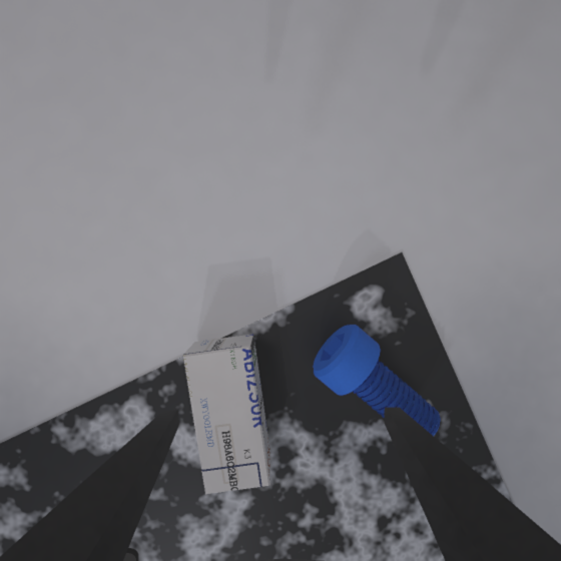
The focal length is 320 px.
depth of the surface at <54, 346>
Give it in mm. Roughly is fine. 164
please estimate depth for the box at <228, 413>
Give it in mm. Roughly is fine. 144
Depth reading at the surface at <465, 302>? Give it in mm. Roughly is fine. 167
whats closer to the camera the bolt at <379, 383> or the surface at <262, 534> bolt at <379, 383>
camera to the surface at <23, 163> distance pls
Give it in mm. Roughly is fine. 157
How far is the surface at <0, 192> from where the picture was taken? Give it in mm. Roughly is fine. 158
Is the surface at <451, 121> at less than 310mm from the camera? Answer yes or no. Yes.
how far away is the surface at <130, 176> from the camera in this shot
Give it in mm. Roughly is fine. 158
